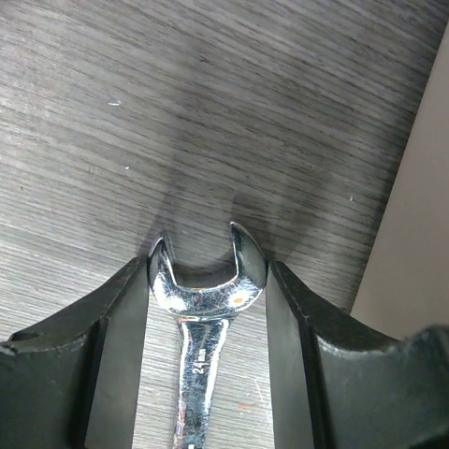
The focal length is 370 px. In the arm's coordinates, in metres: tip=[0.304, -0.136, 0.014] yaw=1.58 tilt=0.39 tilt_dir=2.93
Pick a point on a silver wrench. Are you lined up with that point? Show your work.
Silver wrench: at (205, 312)
Where the gripper would land: (202, 264)
Gap right in the image ≈ 0.000 m
Gap up in the image ≈ -0.014 m
Image right, in the arm's axes = (cos(yaw), sin(yaw)) = (cos(1.58), sin(1.58)) = (-0.009, 1.000)
Image up, in the arm's axes = (-sin(yaw), cos(yaw)) = (-1.000, -0.009)
Move = gap right × image right + gap up × image up = 0.000 × (-0.009, 1.000) + (-0.014) × (-1.000, -0.009) = (0.014, 0.000) m
New position = tip + move = (0.304, -0.136) + (0.014, 0.000) = (0.318, -0.136) m
Length of the move = √(0.014² + 0.000²) = 0.014 m
Lined up (within 0.02 m)? 0.014 < 0.02, so yes
